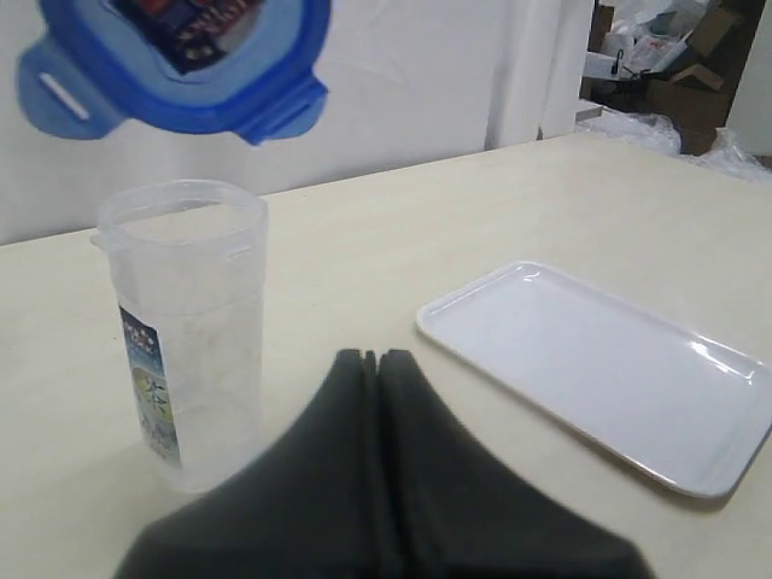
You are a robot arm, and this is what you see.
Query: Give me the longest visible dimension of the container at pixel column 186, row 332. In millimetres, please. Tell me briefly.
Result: It comes to about 181mm.
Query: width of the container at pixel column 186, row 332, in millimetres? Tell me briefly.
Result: Around 68mm across.
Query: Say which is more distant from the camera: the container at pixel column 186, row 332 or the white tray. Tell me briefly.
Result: I'd go with the white tray.
